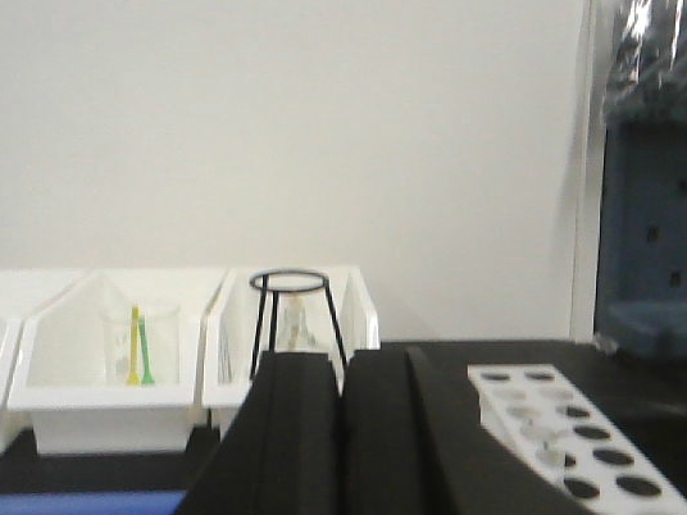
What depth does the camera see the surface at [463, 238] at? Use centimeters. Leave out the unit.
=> 82.4
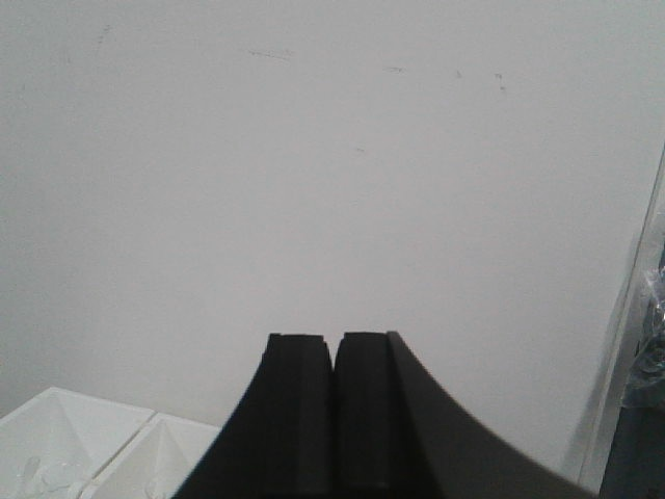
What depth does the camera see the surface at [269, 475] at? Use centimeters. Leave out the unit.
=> 6.9
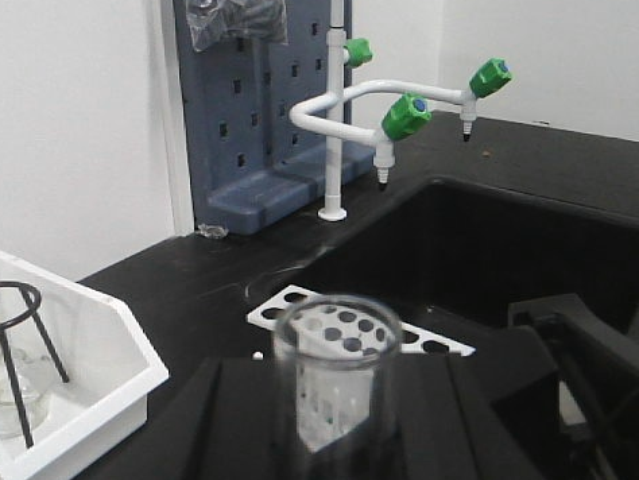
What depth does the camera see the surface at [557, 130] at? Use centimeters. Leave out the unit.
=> 141.6
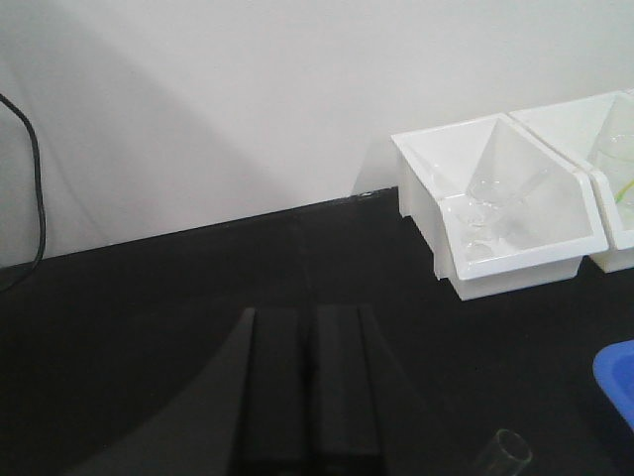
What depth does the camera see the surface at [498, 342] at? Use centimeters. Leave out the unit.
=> 48.6
